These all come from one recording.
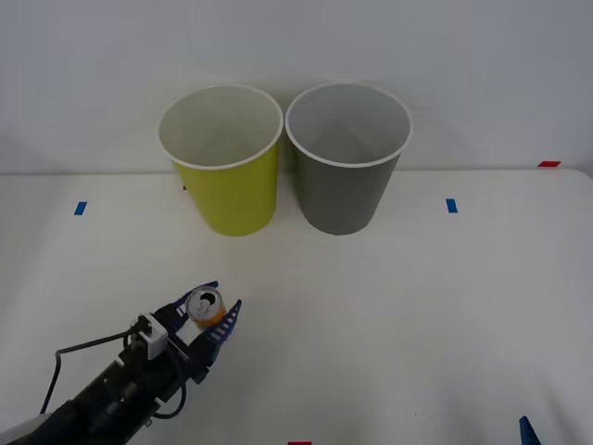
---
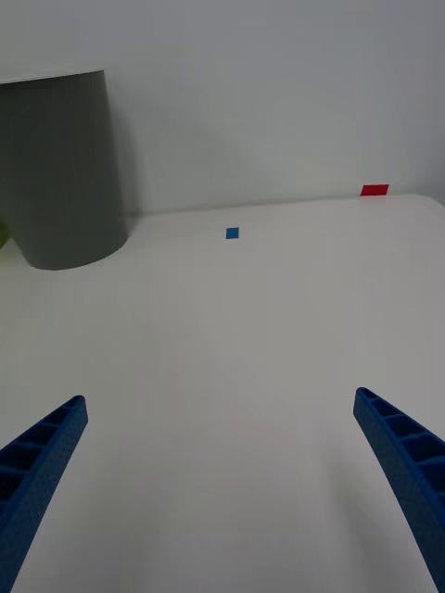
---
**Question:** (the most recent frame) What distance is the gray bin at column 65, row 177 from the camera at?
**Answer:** 18.5 in

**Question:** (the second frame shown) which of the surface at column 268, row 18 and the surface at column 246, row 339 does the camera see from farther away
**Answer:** the surface at column 268, row 18

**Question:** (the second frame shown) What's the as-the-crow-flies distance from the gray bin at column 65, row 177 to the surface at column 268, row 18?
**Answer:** 13.6 in

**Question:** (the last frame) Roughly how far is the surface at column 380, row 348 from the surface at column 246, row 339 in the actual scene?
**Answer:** 4.9 in

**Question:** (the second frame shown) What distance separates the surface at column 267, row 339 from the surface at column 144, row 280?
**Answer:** 8.1 in

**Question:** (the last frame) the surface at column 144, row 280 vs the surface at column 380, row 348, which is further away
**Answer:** the surface at column 144, row 280

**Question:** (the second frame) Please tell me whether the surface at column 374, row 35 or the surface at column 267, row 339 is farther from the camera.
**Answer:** the surface at column 374, row 35

